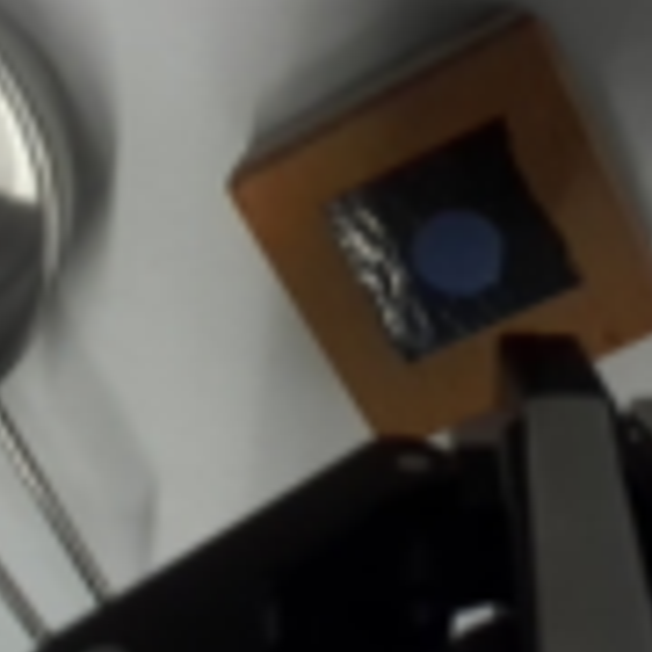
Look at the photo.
* **the surface at (x=474, y=307) depth (from camera):** 0.23m
* **range the surface at (x=213, y=626) to the surface at (x=387, y=481):** 0.03m
* **additional distance the surface at (x=641, y=351) beyond the surface at (x=612, y=546):** 0.18m
* **less depth (the surface at (x=213, y=626) vs the surface at (x=47, y=97)):** the surface at (x=213, y=626)
* **the surface at (x=387, y=481) depth:** 0.11m
* **the surface at (x=264, y=387) range from camera:** 0.29m
